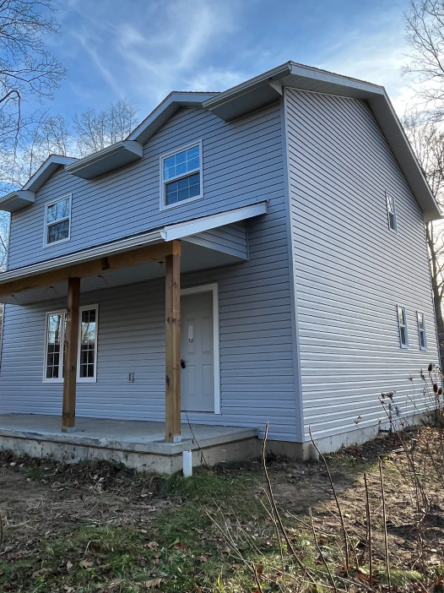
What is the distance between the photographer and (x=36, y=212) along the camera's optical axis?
1315 centimetres

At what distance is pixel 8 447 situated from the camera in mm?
8467

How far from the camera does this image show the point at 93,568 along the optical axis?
11.6ft

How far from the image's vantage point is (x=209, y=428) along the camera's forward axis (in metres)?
7.77

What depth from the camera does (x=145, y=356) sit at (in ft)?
31.6

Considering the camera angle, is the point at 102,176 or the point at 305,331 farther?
the point at 102,176

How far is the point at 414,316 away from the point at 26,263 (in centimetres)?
1097

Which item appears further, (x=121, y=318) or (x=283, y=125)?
(x=121, y=318)

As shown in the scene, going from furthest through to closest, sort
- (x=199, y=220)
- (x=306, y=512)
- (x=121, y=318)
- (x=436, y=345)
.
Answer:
(x=436, y=345) → (x=121, y=318) → (x=199, y=220) → (x=306, y=512)

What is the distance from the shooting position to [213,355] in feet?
27.8

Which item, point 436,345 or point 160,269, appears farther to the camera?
point 436,345

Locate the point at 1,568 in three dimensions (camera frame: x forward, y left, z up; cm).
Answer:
(347, 158, -195)

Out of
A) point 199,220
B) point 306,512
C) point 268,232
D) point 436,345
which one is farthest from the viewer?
point 436,345

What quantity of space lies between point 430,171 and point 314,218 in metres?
18.3

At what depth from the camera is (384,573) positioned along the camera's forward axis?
11.4ft

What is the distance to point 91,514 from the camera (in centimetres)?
488

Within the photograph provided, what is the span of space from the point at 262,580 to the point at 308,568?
324mm

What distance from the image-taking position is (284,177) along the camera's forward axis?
7.98m

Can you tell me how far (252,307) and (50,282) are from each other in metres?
3.68

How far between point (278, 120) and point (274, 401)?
15.6ft

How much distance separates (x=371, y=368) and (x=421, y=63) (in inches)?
540

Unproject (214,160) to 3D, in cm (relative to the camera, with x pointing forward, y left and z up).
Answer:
(904, 14, 262)

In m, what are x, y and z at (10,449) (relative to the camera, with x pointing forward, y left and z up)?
(8.41, 3.71, -2.68)
